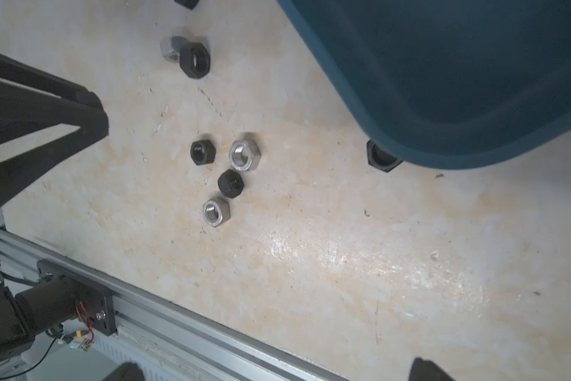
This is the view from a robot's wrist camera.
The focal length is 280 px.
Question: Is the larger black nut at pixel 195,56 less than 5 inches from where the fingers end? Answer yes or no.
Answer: No.

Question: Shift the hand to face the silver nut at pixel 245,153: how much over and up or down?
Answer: Left: 1.2 inches and up: 0.6 inches.

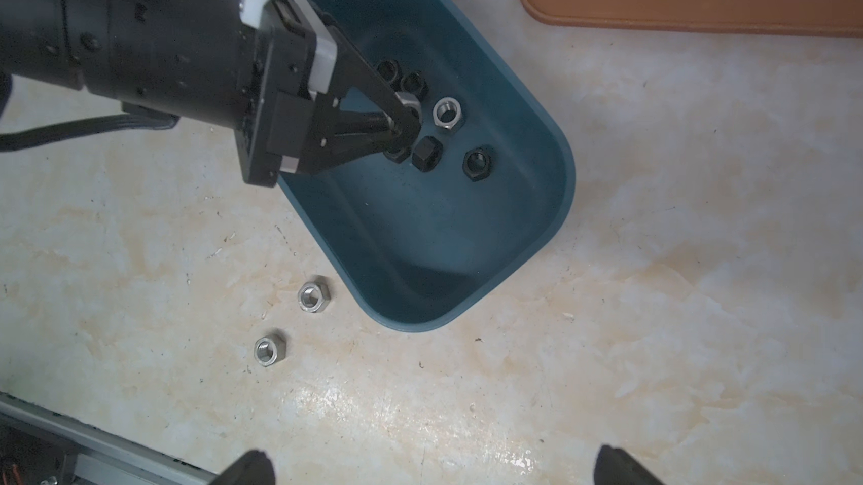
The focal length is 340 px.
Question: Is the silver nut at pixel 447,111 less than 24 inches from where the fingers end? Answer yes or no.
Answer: Yes.

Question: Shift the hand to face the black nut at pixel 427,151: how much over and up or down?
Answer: Left: 0.3 inches and up: 1.6 inches.

